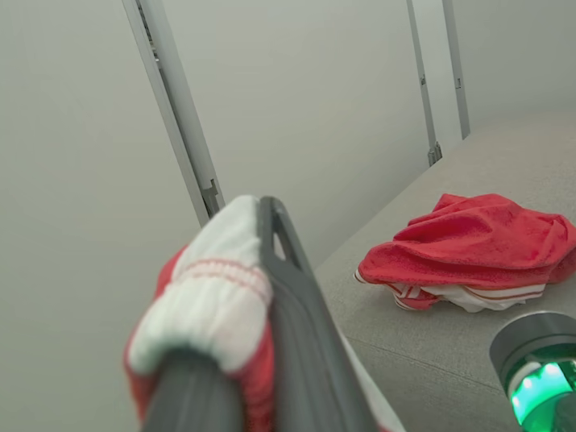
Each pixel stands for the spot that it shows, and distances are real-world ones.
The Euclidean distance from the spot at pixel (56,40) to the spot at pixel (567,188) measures eight hundred fifty-six millimetres.
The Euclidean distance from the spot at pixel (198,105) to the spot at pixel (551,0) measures nine hundred ninety-seven millimetres.
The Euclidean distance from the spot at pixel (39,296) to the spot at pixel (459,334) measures five hundred seventy-nine millimetres.
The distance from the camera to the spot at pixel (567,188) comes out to six hundred sixty-six millimetres.
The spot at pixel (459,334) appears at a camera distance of four hundred sixty-four millimetres.
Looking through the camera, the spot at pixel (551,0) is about one thousand twenty-eight millimetres away.
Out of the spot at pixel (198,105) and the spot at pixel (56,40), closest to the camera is the spot at pixel (56,40).
